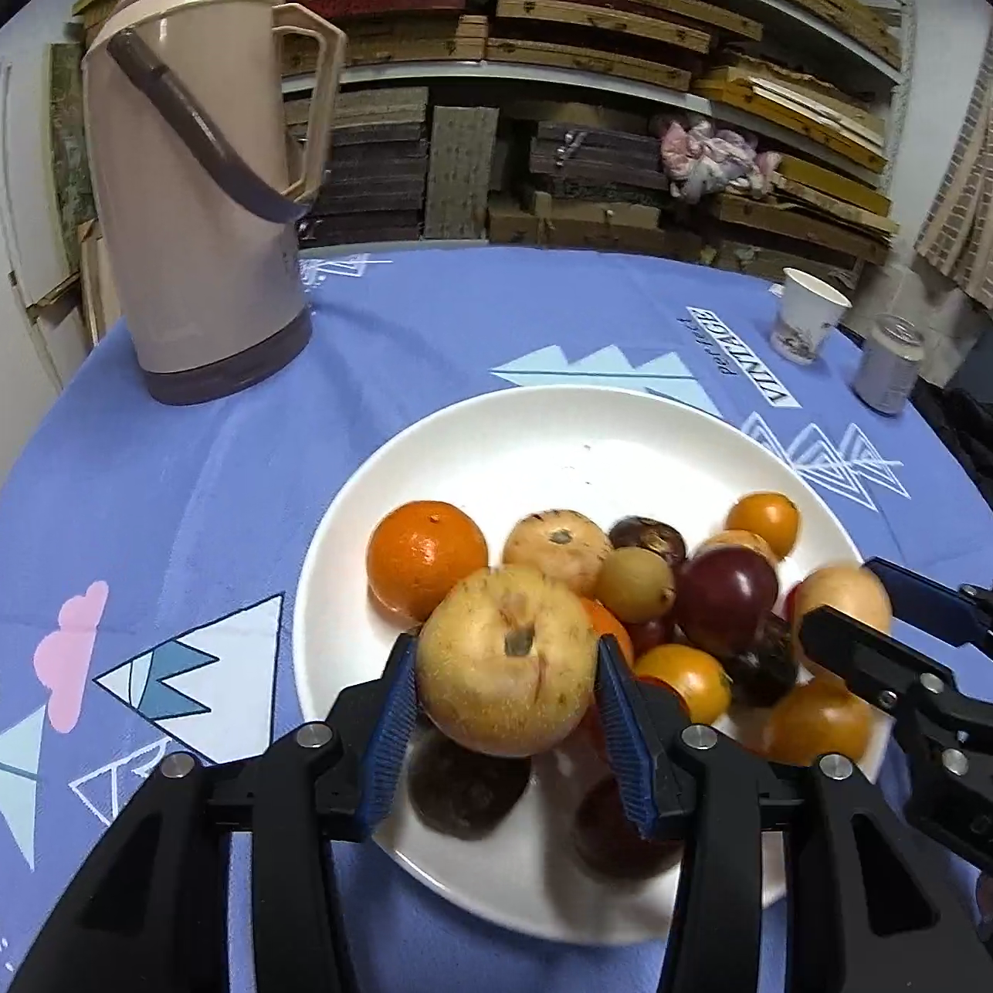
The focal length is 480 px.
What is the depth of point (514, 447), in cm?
24.9
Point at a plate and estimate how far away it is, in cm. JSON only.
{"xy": [611, 455], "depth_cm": 25.9}
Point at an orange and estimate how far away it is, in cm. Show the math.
Pixel: (427, 545)
Edge pixels: (373, 595), (465, 515)
Span in pixels = sqrt((465 - 373)**2 + (595 - 515)**2) = 122 px
True span ~ 4.6 cm
Distance = focal length * true span / span in pixels = 480 * 4.6 / 122 = 18.1 cm
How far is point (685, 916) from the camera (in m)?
0.04
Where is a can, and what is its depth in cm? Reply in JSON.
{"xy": [890, 364], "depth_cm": 32.3}
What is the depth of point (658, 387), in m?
0.33
